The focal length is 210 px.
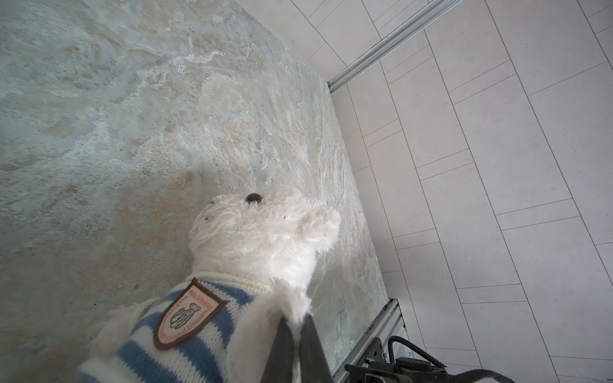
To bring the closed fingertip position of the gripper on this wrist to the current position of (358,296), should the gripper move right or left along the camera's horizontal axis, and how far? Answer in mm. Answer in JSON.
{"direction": "right", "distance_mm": 148}

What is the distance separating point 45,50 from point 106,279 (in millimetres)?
200

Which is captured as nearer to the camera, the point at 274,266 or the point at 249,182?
the point at 274,266

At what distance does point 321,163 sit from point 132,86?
0.393 meters

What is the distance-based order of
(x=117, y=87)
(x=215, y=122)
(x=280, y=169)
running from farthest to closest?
(x=280, y=169)
(x=215, y=122)
(x=117, y=87)

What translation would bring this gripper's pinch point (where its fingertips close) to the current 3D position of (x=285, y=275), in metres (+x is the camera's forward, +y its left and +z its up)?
(0.063, 0.007, 0.002)

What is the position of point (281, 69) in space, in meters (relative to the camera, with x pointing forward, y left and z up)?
(0.526, 0.036, 0.308)

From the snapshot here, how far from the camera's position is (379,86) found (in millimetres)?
711

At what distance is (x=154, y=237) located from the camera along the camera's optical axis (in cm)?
21.8

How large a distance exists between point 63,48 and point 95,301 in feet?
0.729

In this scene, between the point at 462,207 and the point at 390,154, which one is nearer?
the point at 462,207

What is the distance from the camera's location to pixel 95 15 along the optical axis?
23.4 cm

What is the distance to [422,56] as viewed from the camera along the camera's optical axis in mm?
636

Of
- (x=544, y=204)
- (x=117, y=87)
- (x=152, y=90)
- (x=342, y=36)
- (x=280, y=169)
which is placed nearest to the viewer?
(x=117, y=87)

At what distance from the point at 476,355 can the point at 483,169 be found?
0.462m

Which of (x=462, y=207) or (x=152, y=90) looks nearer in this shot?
(x=152, y=90)

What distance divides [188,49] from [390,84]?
0.614 meters

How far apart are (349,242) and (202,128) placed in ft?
1.348

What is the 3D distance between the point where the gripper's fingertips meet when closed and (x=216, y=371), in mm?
42

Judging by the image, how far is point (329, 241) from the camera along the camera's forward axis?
18.8 cm

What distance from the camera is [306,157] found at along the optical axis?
0.498 metres

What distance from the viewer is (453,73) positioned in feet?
1.950

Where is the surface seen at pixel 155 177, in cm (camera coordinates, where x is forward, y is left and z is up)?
(23.4, 15.3, 2.7)

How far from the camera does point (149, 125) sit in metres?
0.244

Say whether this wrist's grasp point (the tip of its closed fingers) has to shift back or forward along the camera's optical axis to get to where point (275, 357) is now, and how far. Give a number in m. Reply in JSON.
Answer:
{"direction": "back", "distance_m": 0.026}

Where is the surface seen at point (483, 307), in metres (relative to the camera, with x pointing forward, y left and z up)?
(0.563, -0.497, -0.255)

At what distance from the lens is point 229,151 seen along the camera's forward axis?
0.324m
